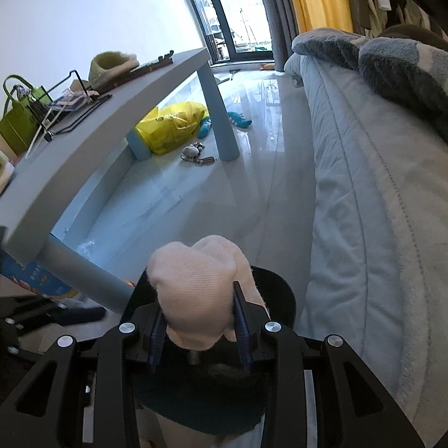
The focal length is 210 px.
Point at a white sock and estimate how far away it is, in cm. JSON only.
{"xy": [196, 289], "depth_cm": 9.1}
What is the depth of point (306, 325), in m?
0.208
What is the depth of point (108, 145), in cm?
26.9
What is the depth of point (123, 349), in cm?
6.5
